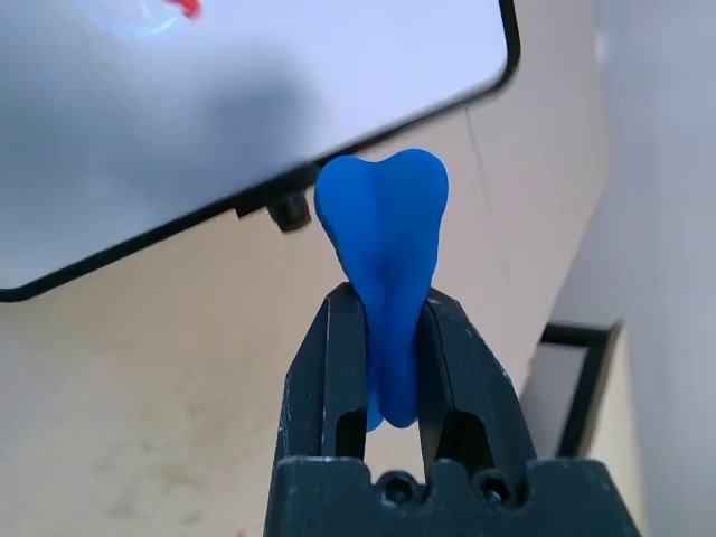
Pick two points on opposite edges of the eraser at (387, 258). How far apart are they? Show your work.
Actual size ≈ 6.5 cm
Edge pixels: (379, 161), (403, 427)
Apparent size = √((403 - 379)² + (427 - 161)²) = 267 px
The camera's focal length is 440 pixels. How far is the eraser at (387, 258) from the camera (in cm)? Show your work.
Distance from the camera = focal length · actual size / apparent size = 440 · 6.5 / 267 = 10.7 cm
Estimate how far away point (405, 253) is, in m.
0.10
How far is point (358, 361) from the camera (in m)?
0.09
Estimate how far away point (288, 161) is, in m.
0.17
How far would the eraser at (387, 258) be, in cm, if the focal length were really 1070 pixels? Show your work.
Distance from the camera = focal length · actual size / apparent size = 1070 · 6.5 / 267 = 26.0 cm
